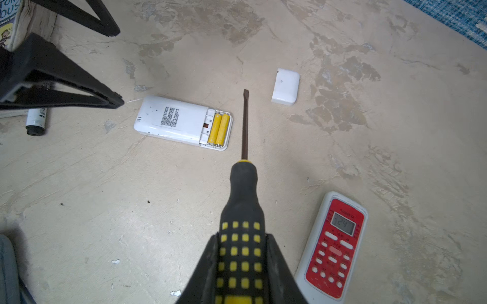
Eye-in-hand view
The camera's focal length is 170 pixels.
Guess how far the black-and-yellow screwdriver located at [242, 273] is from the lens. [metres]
0.066 m
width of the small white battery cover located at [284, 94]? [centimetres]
3.6 cm
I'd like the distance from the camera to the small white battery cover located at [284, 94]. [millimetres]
257 mm
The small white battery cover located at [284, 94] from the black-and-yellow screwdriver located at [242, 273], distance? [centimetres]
23.6 cm
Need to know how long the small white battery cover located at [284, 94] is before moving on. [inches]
2.1 in
